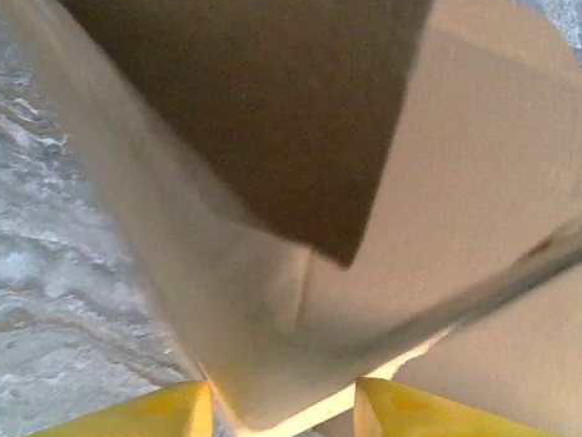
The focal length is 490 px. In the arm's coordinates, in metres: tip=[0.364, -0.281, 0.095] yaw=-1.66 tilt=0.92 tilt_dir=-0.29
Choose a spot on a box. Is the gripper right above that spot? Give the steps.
Box: at (268, 334)
Spot straight below the gripper: (223, 429)
Error right in the picture ≈ 0.014 m
Error up in the picture ≈ 0.031 m
Picture right, in the arm's axes = (cos(yaw), sin(yaw)) = (cos(-1.66), sin(-1.66)) = (-0.089, -0.996)
Picture up, in the arm's axes = (-sin(yaw), cos(yaw)) = (0.996, -0.089)
Move = error right × picture right + error up × picture up = 0.014 × (-0.089, -0.996) + 0.031 × (0.996, -0.089) = (0.030, -0.017) m
Goal = tip + move = (0.364, -0.281) + (0.030, -0.017) = (0.394, -0.298) m
Distance to move = √(0.030² + (-0.017)²) = 0.034 m
Lined up (within 0.02 m)? 0.034 ≥ 0.02, so no
